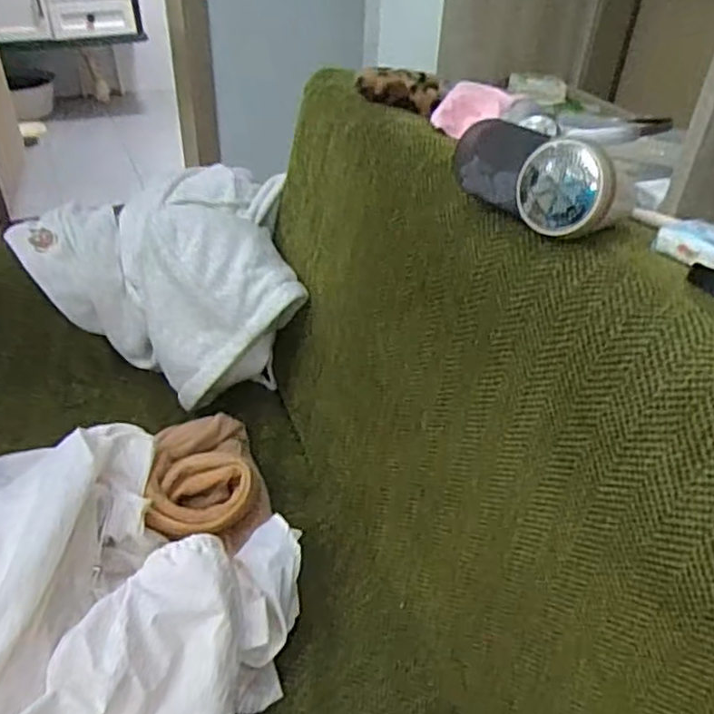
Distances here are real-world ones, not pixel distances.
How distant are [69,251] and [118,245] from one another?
0.064 metres

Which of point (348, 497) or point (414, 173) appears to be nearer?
point (414, 173)

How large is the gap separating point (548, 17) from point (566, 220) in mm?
552

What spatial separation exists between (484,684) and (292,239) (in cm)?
60.4

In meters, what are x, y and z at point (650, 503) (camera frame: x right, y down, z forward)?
(0.191, 0.096, 0.430)

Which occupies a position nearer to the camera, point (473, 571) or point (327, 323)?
point (473, 571)

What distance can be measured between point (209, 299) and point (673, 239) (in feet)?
1.778

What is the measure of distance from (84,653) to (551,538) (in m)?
0.405

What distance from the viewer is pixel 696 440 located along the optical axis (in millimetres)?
409

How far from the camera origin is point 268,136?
6.707 ft

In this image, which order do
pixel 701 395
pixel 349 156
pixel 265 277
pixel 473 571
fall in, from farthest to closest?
pixel 265 277
pixel 349 156
pixel 473 571
pixel 701 395

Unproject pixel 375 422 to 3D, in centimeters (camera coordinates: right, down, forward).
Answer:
(2.1, 7.7, 77.9)

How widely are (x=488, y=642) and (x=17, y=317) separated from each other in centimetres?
89.0

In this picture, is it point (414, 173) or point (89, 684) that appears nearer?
point (89, 684)

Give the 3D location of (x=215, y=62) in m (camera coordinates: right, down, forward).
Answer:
(-0.407, -0.847, 1.939)

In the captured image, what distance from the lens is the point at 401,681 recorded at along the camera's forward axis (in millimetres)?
683

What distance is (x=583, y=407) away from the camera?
478 mm

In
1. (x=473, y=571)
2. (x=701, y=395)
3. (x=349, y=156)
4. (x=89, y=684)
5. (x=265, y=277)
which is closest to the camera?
(x=701, y=395)

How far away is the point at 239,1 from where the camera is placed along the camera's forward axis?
73.73 inches

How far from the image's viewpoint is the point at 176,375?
2.972 feet

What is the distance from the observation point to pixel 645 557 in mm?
436

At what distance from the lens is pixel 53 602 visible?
2.059 ft

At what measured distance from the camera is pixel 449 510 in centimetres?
65.3
